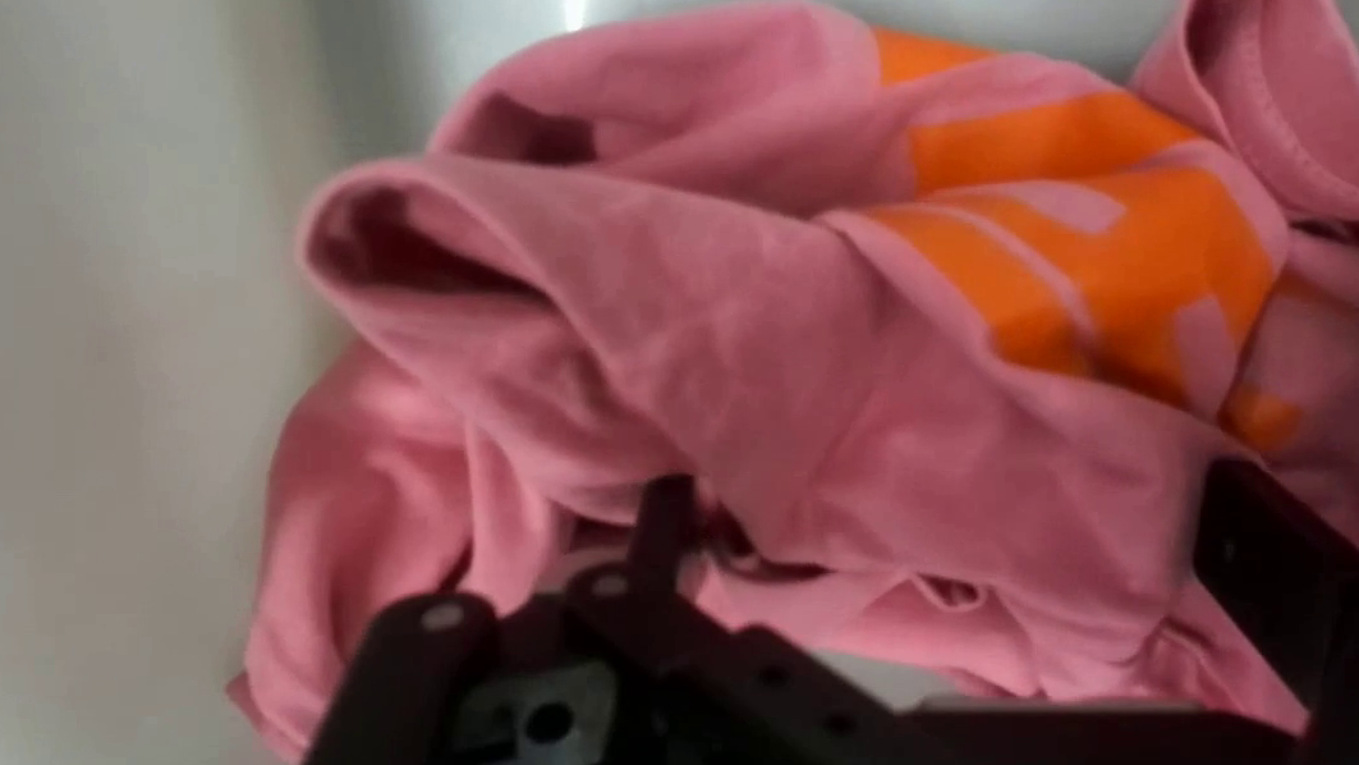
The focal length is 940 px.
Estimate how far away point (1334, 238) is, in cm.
14.3
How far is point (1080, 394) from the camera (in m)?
0.130
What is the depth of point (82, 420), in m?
0.148
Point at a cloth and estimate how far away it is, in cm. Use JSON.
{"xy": [887, 276], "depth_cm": 13.0}
